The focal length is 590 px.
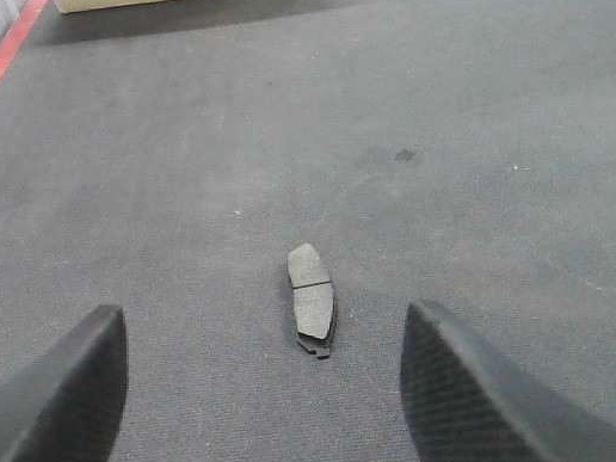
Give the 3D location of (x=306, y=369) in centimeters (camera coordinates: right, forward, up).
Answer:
(-0.2, 45.1, -10.3)

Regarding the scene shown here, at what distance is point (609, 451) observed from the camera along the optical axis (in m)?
0.073

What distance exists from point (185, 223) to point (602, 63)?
20.16 inches

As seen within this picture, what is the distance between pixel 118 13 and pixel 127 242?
0.574 meters

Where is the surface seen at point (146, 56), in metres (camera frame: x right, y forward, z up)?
(-0.238, 0.846, 0.257)

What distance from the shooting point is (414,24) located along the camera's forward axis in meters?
0.823

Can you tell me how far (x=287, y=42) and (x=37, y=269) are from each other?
1.548 feet

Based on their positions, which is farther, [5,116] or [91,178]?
[5,116]

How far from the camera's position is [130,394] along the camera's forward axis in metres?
0.450

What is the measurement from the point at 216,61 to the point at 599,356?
1.960 feet

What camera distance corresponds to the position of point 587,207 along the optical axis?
1.770 feet

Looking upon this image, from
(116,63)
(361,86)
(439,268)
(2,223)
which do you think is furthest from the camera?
(116,63)

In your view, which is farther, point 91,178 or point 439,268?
point 91,178

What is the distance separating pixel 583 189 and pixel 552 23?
330mm

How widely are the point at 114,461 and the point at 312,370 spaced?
0.153 meters

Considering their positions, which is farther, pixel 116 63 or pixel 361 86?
pixel 116 63

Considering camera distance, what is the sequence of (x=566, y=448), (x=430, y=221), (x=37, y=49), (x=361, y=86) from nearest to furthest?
(x=566, y=448), (x=430, y=221), (x=361, y=86), (x=37, y=49)

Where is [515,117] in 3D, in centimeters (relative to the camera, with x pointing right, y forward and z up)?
(22.1, 64.5, 12.2)

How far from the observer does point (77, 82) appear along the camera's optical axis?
81.3 cm

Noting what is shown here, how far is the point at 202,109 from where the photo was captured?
2.388 ft

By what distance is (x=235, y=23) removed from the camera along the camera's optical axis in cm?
89.1

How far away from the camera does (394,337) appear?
0.464 meters

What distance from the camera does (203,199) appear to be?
60.2 centimetres
